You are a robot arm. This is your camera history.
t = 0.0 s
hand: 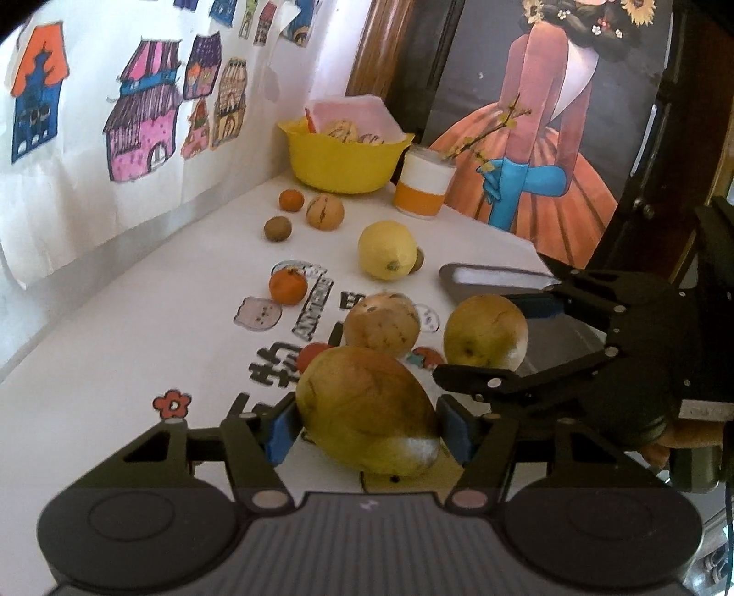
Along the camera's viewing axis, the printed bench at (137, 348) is 17.5 cm out.
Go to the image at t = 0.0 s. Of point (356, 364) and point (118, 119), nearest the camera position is point (356, 364).
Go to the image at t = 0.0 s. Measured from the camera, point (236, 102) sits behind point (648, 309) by 16.2 cm.
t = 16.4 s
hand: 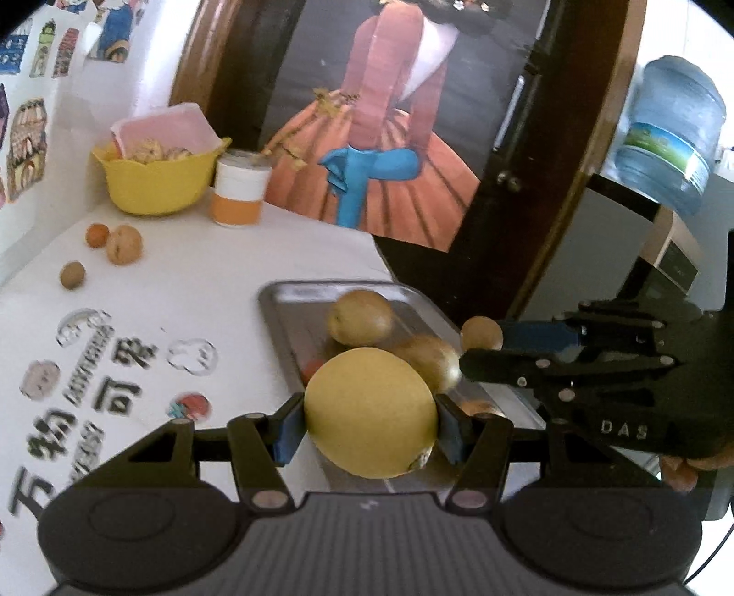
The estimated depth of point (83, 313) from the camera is 22.2 cm.
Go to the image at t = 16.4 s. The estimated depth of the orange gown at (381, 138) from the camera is 75.1 cm.
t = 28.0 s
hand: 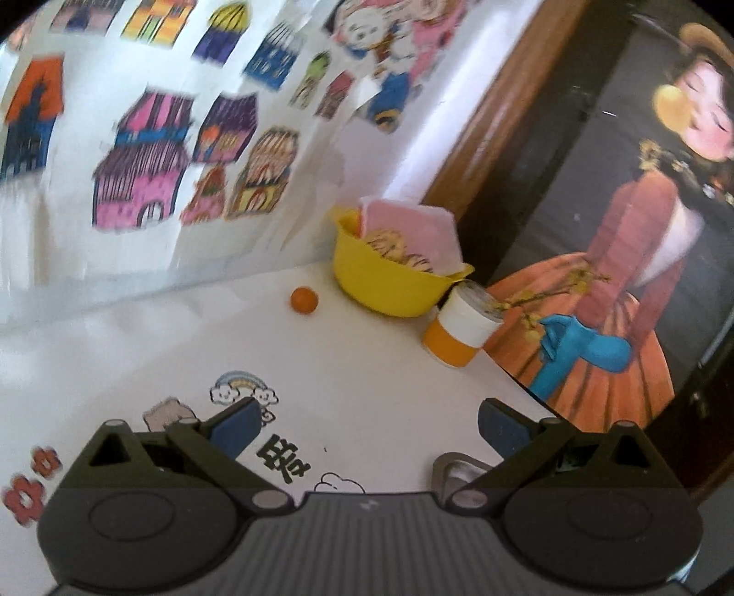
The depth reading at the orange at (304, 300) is 38.6 cm.
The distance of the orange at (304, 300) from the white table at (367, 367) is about 10.5 cm.
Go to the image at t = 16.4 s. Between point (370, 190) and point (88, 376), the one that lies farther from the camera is point (370, 190).
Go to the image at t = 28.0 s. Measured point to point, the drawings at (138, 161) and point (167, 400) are 17.3 cm apart.
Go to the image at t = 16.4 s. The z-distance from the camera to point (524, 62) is 66.7 cm.
